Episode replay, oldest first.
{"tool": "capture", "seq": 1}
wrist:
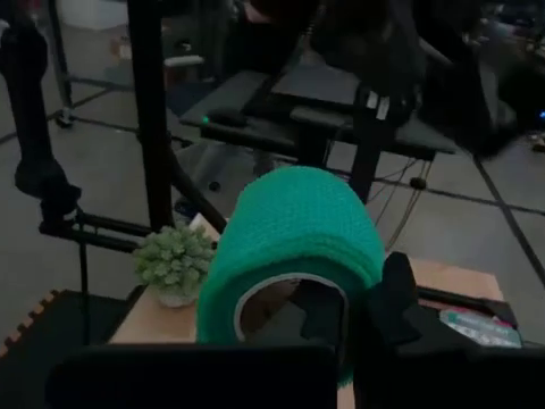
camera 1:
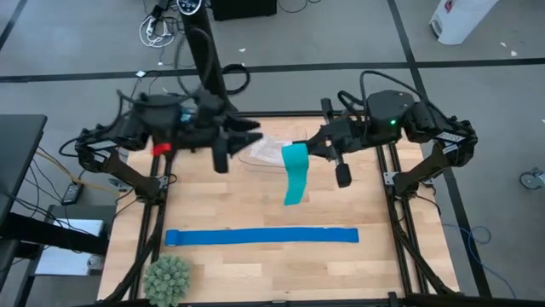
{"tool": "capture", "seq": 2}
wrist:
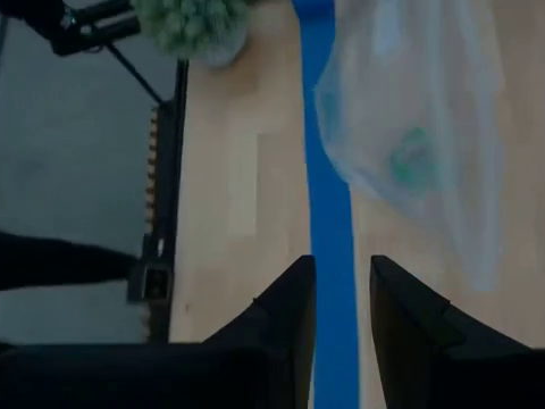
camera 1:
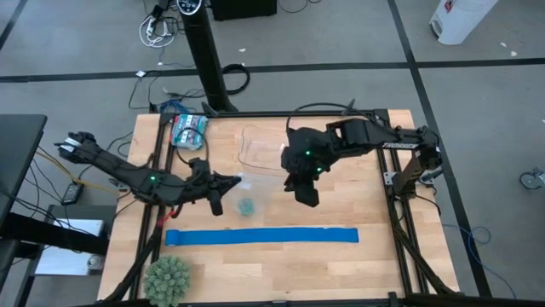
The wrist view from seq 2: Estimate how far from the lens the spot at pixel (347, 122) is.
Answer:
0.455 m.
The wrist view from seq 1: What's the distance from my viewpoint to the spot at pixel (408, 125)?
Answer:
1.034 m.
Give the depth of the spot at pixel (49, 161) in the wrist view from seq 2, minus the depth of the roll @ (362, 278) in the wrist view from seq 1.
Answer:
1.796 m.
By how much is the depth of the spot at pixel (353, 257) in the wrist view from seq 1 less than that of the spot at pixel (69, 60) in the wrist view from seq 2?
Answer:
1.947 m.
